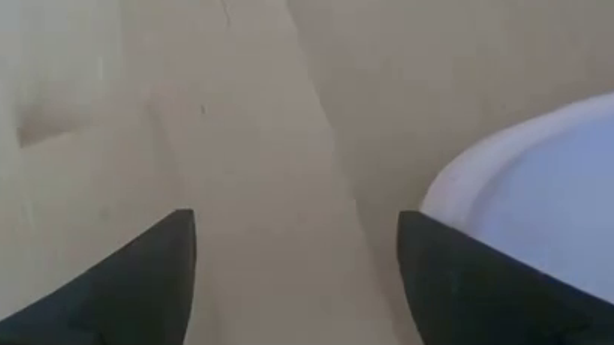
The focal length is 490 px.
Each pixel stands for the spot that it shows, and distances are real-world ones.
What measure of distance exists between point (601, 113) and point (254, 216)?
0.097 meters

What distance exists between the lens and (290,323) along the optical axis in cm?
14.3

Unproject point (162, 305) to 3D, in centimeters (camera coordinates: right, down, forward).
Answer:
(-2.3, 2.1, 7.6)

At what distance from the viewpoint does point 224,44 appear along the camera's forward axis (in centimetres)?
14.7

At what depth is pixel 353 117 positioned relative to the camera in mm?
143

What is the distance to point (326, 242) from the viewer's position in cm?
14.3

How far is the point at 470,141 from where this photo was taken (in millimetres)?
140

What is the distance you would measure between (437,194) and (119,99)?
0.333 feet

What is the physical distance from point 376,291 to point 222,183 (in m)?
0.055

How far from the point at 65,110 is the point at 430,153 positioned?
0.116 m

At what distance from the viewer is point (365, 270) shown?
0.466 feet

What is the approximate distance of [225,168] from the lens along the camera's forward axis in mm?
146

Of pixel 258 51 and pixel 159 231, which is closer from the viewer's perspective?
pixel 159 231

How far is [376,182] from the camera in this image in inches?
5.61

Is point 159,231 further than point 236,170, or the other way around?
point 236,170

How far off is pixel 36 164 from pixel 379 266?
0.115 metres

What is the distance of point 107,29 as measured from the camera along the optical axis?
0.495ft

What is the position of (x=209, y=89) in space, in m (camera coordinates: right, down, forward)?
(-0.031, -0.026, 0.148)

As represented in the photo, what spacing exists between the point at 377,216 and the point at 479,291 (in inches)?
2.55

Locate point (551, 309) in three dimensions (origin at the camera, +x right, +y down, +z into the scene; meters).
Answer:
(0.032, 0.018, 0.067)

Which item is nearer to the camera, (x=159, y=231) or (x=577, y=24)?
(x=159, y=231)
